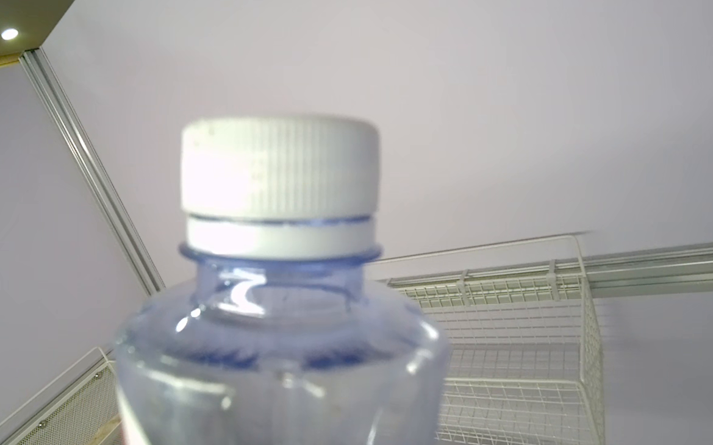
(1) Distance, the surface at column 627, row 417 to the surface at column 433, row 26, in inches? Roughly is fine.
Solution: 19 inches
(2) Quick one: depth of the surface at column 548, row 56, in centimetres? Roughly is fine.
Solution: 43 centimetres
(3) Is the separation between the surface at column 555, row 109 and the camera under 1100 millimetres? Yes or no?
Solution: yes
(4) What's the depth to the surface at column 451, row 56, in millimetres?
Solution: 450 millimetres
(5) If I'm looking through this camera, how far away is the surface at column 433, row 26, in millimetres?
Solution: 445 millimetres
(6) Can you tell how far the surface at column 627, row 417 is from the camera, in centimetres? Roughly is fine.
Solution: 55 centimetres
